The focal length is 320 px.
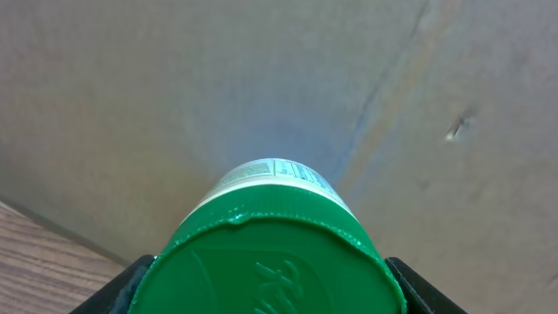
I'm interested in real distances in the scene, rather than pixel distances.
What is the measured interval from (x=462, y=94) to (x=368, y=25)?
0.187 ft

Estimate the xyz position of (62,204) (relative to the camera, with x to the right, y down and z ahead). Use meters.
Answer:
(-0.198, 0.044, 0.289)

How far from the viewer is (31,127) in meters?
0.256

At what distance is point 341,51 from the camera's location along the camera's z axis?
0.530 feet

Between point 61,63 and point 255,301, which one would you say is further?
point 61,63

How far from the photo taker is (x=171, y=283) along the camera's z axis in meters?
0.064

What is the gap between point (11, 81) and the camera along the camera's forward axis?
0.241m

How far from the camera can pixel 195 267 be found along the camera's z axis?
64 mm

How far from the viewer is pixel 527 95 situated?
0.479ft

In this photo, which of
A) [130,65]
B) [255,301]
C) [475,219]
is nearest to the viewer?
[255,301]

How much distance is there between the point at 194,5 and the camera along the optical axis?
175 millimetres

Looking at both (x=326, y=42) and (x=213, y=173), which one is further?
(x=213, y=173)

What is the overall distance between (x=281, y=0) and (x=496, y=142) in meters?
0.129

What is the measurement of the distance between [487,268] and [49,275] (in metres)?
0.322

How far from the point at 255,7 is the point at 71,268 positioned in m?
0.258

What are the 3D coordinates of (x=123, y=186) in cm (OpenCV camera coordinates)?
(-12.6, 2.4, 25.5)

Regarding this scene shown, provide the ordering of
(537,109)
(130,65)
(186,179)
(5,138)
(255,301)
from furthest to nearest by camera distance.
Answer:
(5,138) > (186,179) > (130,65) > (537,109) > (255,301)

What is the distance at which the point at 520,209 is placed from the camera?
17.0 centimetres

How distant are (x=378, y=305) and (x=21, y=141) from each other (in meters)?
0.317

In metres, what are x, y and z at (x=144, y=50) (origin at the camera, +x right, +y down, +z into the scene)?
(-0.083, -0.066, 0.196)

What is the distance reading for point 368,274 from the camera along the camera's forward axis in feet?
0.214

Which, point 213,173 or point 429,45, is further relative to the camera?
point 213,173

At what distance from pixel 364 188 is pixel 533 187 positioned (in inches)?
3.36
